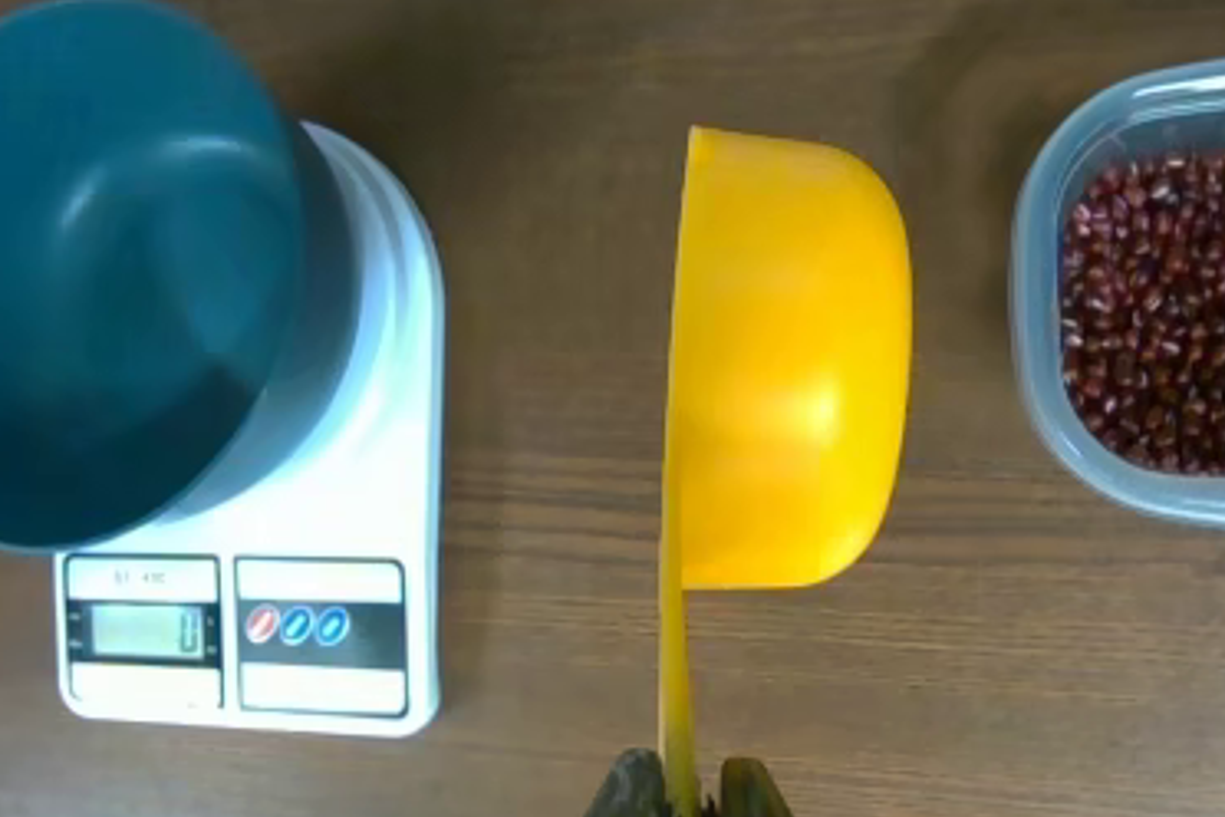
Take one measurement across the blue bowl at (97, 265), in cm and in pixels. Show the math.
True size ≈ 16.2 cm
Edges: (0, 20), (163, 511)
Size in pixels = √((163 − 0)² + (511 − 20)²) = 517 px
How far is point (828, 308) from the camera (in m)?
0.125
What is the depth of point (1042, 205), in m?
0.281
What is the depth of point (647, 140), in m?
0.389
